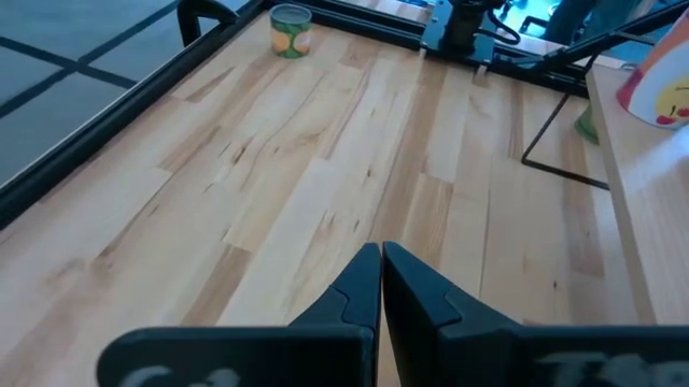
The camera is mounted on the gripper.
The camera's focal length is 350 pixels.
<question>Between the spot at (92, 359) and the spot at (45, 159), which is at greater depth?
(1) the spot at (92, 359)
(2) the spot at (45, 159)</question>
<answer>2</answer>
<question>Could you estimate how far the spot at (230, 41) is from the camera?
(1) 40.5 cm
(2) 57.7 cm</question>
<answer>2</answer>
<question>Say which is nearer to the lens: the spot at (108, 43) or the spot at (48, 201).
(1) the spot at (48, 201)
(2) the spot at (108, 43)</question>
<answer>1</answer>
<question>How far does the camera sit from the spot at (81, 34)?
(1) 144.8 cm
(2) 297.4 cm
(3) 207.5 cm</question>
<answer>3</answer>
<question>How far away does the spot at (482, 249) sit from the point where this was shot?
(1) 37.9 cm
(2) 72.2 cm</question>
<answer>1</answer>
